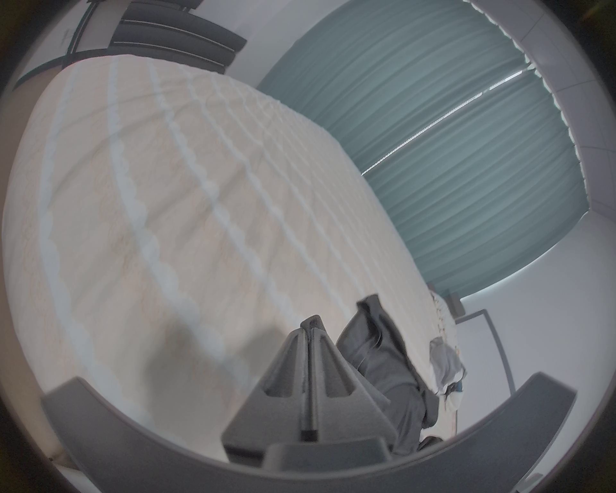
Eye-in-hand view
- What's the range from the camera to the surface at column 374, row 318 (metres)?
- 0.243 metres
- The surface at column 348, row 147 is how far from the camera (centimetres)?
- 141.3 centimetres
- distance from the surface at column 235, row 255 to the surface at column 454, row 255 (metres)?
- 1.922 metres
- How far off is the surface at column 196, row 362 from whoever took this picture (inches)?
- 3.4 inches
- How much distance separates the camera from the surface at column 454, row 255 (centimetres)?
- 132.0 centimetres
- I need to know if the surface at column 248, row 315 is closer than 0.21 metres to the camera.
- yes
